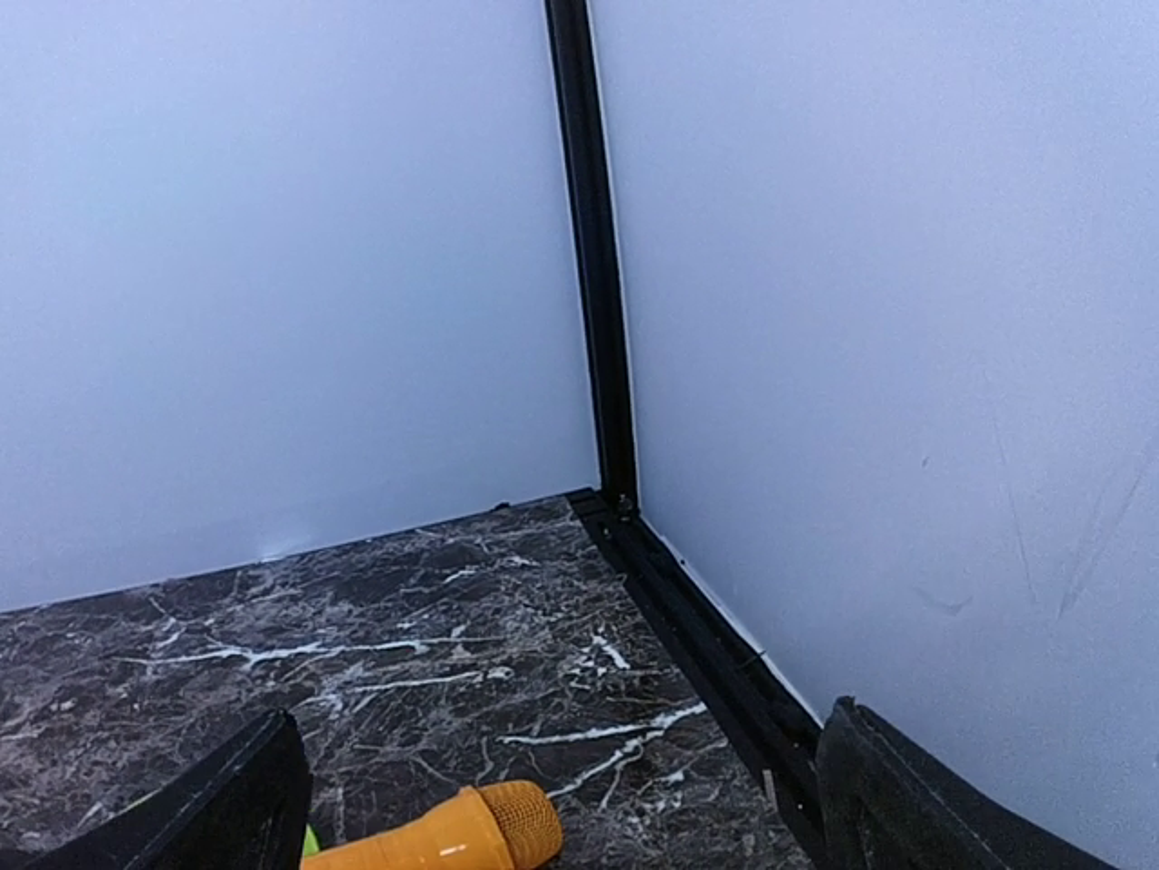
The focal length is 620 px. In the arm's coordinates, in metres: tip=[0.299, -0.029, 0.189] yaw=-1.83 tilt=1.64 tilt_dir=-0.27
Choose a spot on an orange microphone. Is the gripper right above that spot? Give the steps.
Orange microphone: at (446, 834)
Where the gripper would land: below the picture
Gap right in the picture ≈ -0.063 m
Gap up in the picture ≈ 0.075 m
Picture right, in the arm's axes = (cos(yaw), sin(yaw)) = (cos(-1.83), sin(-1.83)) = (-0.256, -0.967)
Picture up, in the arm's axes = (-sin(yaw), cos(yaw)) = (0.967, -0.256)
Move = gap right × picture right + gap up × picture up = -0.063 × (-0.256, -0.967) + 0.075 × (0.967, -0.256) = (0.089, 0.042) m
New position = tip + move = (0.299, -0.029) + (0.089, 0.042) = (0.388, 0.013) m
Distance to move = √(0.089² + 0.042²) = 0.098 m
Lined up (within 0.02 m)? 0.098 ≥ 0.02, so no
